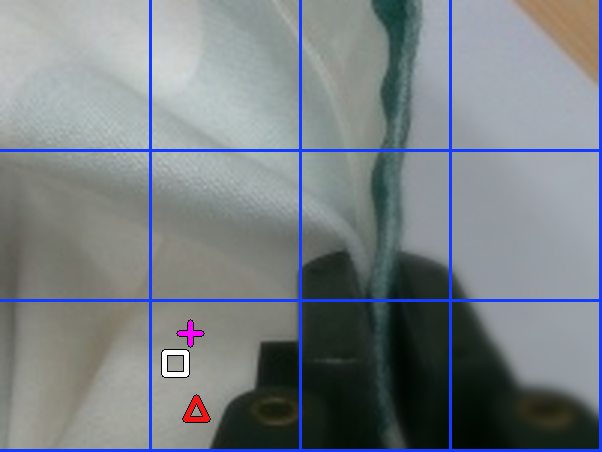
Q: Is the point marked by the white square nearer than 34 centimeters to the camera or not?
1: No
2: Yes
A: 2
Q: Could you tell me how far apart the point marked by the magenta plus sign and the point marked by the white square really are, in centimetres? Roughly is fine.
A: 1 centimeter
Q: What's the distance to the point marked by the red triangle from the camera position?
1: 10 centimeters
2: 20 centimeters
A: 2
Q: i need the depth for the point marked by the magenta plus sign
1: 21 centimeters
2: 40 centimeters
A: 1
